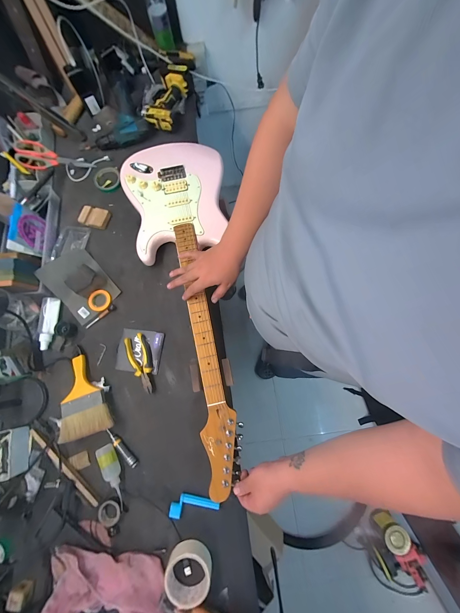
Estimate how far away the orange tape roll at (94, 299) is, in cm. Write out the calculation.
Edges: (87, 301), (112, 301)
Physical size parallel to the image plane ≈ 7.0 cm
Size in the image = 112 - 87 = 25 px
Focal length ≈ 230 px
Depth = focal length × physical size / size in the image = 230 × 7.0 / 25 = 64.4 cm
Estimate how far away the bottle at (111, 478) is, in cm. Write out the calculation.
Edges: (100, 447), (121, 509)
Physical size parallel to the image plane ≈ 14.9 cm
Size in the image = √((121 - 100)² + (509 - 447)²) = 65 px
Depth = focal length × physical size / size in the image = 230 × 14.9 / 65 = 52.7 cm
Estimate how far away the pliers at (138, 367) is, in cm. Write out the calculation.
Edges: (130, 338), (148, 393)
Physical size parallel to the image plane ≈ 15.2 cm
Size in the image = √((148 - 130)² + (393 - 338)²) = 58 px
Depth = focal length × physical size / size in the image = 230 × 15.2 / 58 = 60.3 cm
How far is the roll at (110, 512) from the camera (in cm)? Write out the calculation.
Edges: (109, 499), (109, 528)
Physical size parallel to the image plane ≈ 6.6 cm
Size in the image = 528 - 499 = 29 px
Depth = focal length × physical size / size in the image = 230 × 6.6 / 29 = 52.3 cm
